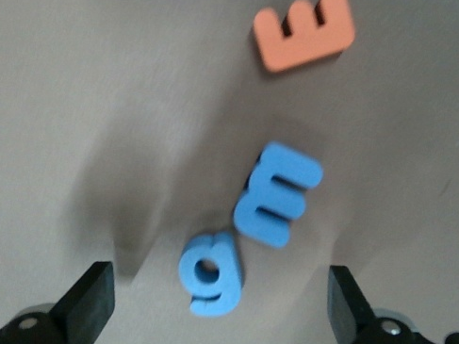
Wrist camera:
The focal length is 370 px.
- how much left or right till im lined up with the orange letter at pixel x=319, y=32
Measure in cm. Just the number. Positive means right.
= 3.6
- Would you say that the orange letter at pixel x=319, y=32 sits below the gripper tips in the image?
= no
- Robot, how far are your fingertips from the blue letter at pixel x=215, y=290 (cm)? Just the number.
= 1.6
